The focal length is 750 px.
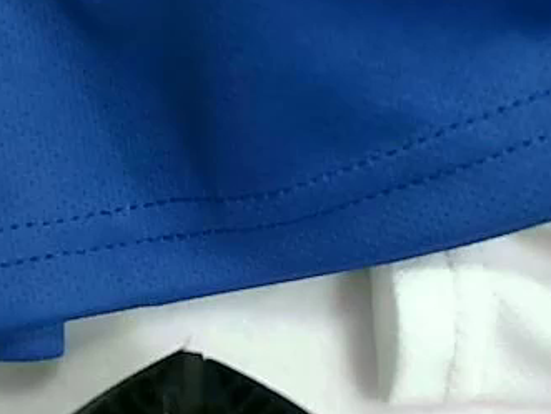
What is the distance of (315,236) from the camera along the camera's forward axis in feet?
0.450

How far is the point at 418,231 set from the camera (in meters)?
0.133

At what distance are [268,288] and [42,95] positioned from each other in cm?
6.0

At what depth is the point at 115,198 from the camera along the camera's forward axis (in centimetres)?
14.6

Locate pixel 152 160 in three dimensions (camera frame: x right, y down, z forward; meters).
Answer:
(-0.024, -0.009, 0.148)

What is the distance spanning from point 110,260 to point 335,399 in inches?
1.95

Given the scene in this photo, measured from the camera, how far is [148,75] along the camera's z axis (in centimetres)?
15.0

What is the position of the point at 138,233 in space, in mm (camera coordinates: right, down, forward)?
(-26, 5, 143)

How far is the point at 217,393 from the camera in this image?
0.393 ft

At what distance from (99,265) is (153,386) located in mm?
32

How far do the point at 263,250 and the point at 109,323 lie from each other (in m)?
0.033

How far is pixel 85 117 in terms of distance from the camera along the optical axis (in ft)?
0.495

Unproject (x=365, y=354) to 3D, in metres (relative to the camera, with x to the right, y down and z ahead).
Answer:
(0.017, 0.028, 0.139)

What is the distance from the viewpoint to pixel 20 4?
155 millimetres

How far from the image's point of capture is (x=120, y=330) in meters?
0.141

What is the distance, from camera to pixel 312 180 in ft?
0.451

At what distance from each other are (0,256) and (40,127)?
2.8 centimetres
